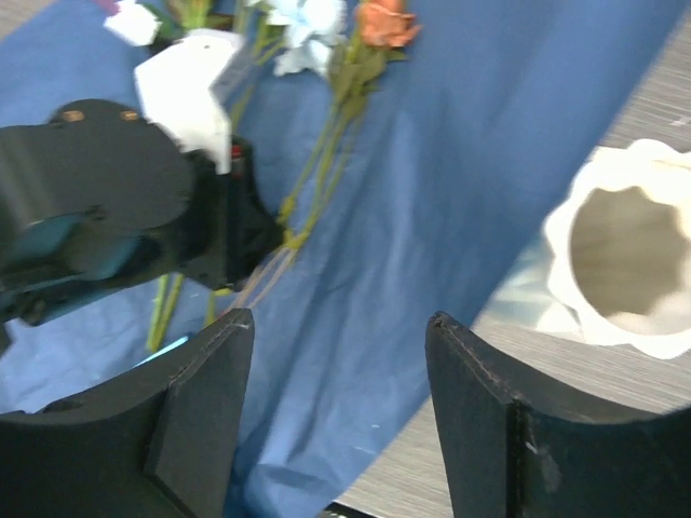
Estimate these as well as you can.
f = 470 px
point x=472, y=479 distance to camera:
93 millimeters
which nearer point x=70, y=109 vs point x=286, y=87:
point x=70, y=109
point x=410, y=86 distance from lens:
393 millimeters
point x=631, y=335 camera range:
148 millimeters
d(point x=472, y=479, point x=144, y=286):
370 millimeters
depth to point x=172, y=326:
403 millimeters
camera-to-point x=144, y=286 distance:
404 millimeters
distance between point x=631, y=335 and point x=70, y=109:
207 millimeters
